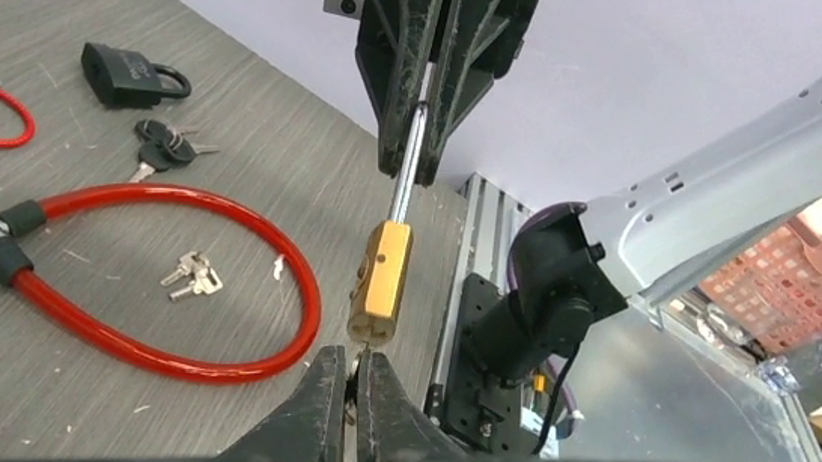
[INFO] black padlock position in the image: [133, 71]
